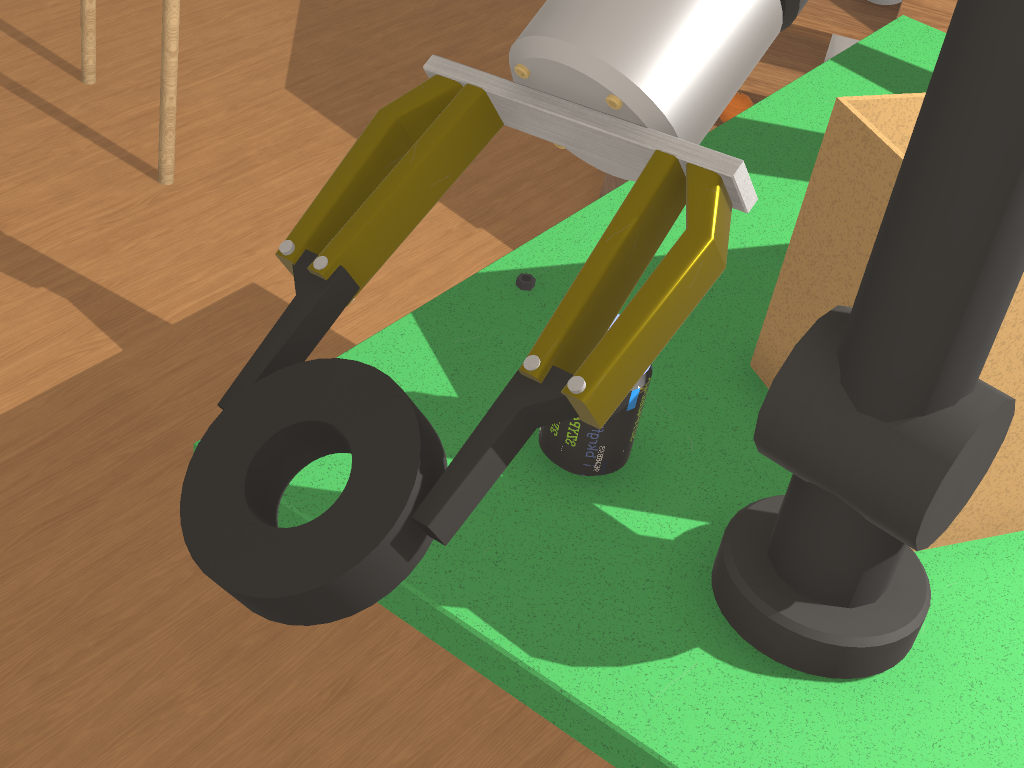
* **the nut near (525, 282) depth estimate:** 116 cm.
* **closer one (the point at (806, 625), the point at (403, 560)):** The point at (403, 560).
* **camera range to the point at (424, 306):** 113 cm.
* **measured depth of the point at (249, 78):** 311 cm.
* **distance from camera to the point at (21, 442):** 217 cm.
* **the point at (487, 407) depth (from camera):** 105 cm.
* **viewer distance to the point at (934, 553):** 100 cm.
